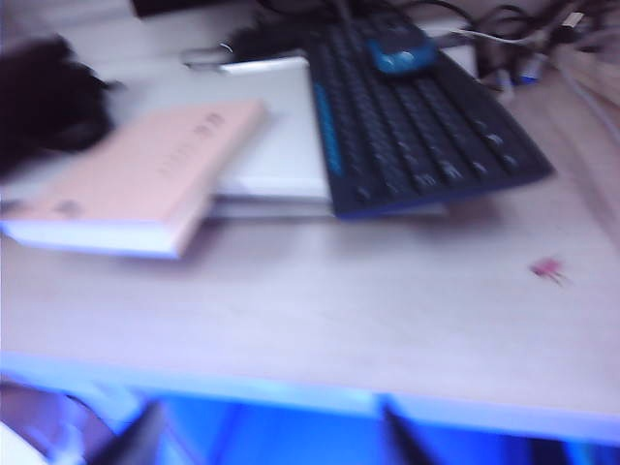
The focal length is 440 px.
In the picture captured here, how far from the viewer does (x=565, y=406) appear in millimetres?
234

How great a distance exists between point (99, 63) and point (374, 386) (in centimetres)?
84.6

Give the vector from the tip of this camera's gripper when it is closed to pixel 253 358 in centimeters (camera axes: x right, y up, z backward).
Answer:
(-3.3, -4.9, -20.2)

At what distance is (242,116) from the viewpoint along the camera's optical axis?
1.432 feet

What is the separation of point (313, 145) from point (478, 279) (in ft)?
0.609

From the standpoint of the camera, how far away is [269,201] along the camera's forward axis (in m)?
0.396

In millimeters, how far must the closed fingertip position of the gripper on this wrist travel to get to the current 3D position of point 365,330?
209

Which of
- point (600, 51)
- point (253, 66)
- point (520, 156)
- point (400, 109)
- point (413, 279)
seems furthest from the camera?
point (253, 66)

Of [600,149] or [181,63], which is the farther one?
[181,63]

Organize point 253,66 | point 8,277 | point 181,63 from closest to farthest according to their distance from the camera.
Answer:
point 8,277 → point 253,66 → point 181,63

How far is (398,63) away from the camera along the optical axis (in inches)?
15.58

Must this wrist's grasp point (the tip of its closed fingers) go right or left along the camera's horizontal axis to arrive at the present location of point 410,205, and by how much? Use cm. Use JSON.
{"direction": "right", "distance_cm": 7.1}

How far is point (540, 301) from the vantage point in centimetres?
28.8

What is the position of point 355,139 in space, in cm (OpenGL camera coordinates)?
(3.1, 7.2, -34.9)

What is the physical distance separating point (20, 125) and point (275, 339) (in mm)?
394

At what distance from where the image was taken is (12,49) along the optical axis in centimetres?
60.6

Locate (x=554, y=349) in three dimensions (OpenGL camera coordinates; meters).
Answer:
(0.140, -0.069, -0.260)

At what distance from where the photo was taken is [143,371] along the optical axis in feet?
1.022

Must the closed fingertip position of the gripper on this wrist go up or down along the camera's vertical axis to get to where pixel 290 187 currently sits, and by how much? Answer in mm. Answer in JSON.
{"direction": "up", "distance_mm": 73}

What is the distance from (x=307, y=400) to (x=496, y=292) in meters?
0.146

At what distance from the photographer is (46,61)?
1.833ft

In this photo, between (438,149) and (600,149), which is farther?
(600,149)

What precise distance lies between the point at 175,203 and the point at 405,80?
23.6cm

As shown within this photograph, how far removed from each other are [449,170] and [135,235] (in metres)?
0.227

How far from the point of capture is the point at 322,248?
37.5 cm

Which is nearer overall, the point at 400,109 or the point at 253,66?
the point at 400,109

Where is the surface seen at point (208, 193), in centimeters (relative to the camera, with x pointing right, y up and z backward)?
(-8.9, 3.1, -36.5)
